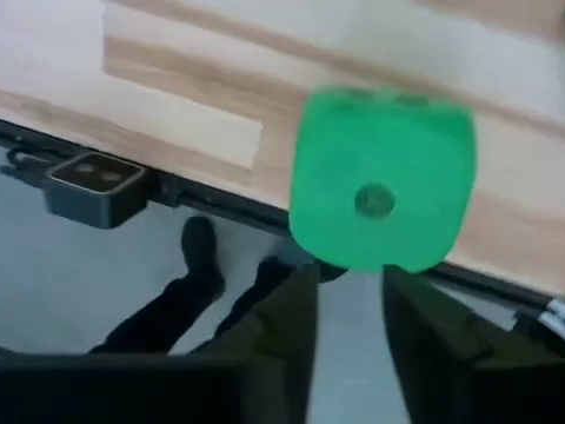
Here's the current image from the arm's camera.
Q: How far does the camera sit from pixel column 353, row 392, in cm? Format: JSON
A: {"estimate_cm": 148.8}
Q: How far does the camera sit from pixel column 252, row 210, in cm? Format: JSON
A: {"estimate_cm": 27.5}
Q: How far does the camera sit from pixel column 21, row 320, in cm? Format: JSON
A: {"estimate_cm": 181.0}
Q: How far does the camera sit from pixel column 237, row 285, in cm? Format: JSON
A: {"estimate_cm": 135.0}
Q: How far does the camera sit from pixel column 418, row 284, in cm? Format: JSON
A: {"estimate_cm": 8.7}
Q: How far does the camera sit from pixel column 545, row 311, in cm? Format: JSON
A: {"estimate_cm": 25.4}
